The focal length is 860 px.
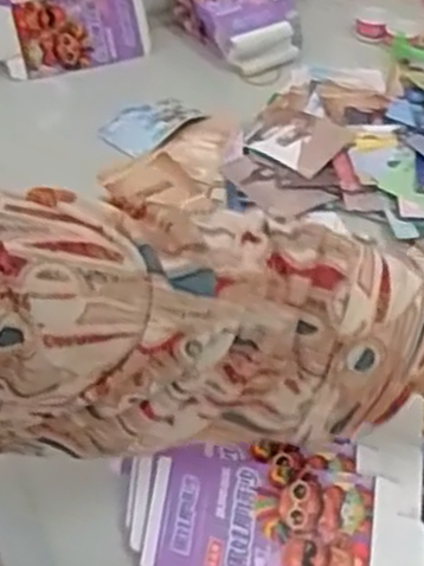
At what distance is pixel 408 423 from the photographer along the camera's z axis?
48.4 cm

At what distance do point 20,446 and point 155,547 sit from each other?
109mm

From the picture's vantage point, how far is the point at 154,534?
0.455 m

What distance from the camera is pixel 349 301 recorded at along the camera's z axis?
1.203 feet

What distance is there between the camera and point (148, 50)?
0.857 m

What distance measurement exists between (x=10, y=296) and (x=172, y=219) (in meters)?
0.082

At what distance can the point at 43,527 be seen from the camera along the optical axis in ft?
1.600

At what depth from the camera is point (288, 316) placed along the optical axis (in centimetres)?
36.1

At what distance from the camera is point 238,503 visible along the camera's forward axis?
1.500 feet

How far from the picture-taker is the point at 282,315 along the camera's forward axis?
361 millimetres

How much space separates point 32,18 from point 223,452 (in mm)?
484

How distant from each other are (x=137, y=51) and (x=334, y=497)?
535mm

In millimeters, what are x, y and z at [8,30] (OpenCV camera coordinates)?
(-172, -217, 790)

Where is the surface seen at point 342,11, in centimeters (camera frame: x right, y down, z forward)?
(13.7, -28.0, 89.5)

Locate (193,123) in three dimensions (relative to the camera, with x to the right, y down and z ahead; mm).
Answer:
(-13, -133, 740)

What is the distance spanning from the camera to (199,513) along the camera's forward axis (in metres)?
0.457
